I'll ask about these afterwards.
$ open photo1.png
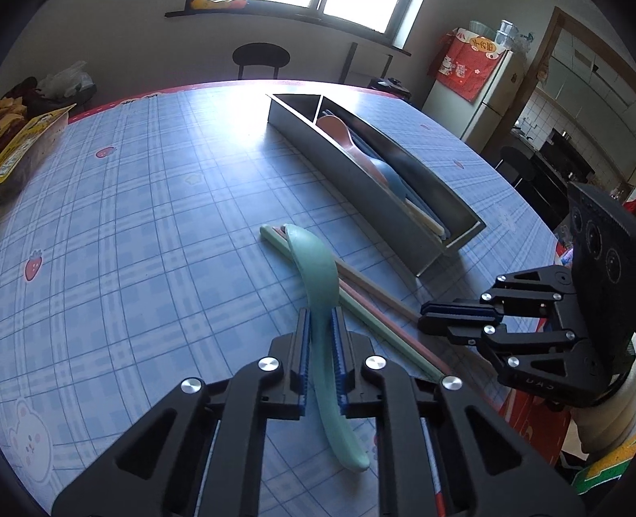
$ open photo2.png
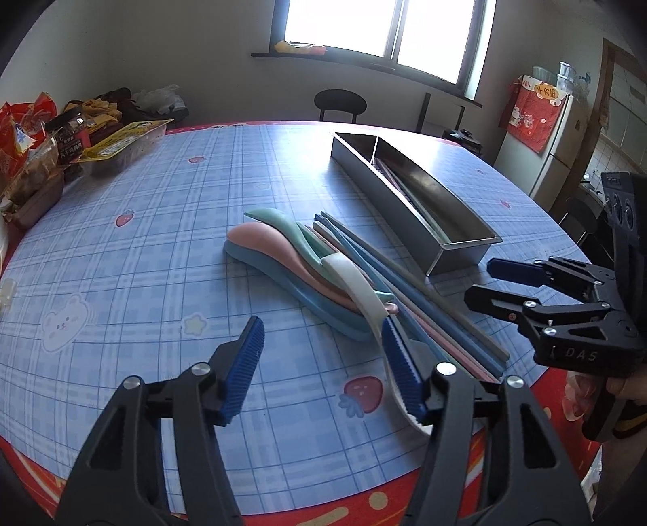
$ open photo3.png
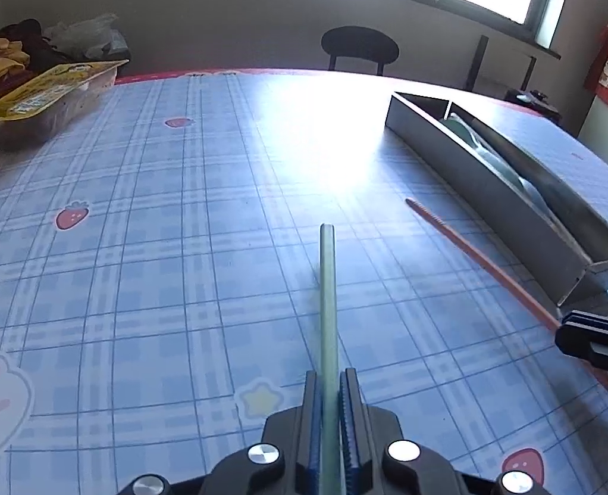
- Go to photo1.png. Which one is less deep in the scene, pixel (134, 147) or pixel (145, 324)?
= pixel (145, 324)
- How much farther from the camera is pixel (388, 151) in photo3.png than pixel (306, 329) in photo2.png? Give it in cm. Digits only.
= 16.7
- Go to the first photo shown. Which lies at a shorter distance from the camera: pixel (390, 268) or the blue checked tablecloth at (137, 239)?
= blue checked tablecloth at (137, 239)
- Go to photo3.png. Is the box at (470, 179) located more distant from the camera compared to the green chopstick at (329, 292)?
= yep
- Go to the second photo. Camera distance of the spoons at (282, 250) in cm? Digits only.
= 18.1
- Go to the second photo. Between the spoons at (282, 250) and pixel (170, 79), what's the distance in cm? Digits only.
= 124.7
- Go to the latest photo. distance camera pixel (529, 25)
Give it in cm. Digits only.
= 135.6
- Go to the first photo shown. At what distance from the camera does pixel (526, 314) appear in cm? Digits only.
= 13.2
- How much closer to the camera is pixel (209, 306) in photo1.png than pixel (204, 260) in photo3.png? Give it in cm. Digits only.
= 5.6
